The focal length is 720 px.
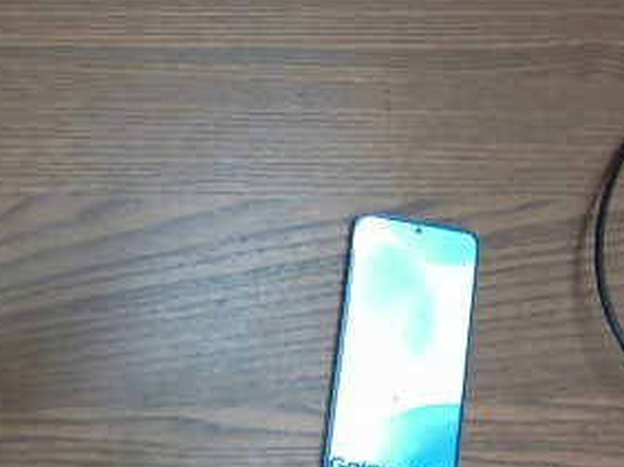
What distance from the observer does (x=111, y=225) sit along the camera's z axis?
395 millimetres

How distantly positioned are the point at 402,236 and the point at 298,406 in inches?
4.52

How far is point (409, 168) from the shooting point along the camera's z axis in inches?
17.73

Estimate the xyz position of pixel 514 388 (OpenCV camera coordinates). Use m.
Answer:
(0.116, 0.092, 0.442)

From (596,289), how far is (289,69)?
0.229 meters

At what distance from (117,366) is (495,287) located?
0.227 m

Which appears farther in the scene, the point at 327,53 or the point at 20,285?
the point at 327,53

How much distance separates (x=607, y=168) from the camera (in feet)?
1.595

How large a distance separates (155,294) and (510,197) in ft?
0.734

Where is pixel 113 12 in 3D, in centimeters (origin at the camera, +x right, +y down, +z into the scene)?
(-11.8, -13.2, 41.9)

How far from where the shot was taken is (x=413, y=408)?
415mm

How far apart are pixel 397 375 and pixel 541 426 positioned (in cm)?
9.5

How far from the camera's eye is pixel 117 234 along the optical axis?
395 mm

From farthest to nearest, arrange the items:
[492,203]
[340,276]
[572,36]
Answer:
1. [572,36]
2. [492,203]
3. [340,276]

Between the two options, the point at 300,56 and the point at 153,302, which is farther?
the point at 300,56

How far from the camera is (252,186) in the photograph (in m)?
0.422

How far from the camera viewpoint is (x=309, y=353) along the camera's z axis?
1.354 ft

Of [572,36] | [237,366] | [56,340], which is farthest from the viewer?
[572,36]

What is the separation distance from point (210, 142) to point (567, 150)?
0.732 ft

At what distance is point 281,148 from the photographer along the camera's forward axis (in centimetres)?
43.1

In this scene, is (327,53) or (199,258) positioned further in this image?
(327,53)

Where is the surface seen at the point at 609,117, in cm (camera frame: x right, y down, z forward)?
(18.2, -7.1, 49.3)

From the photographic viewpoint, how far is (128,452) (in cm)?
37.5
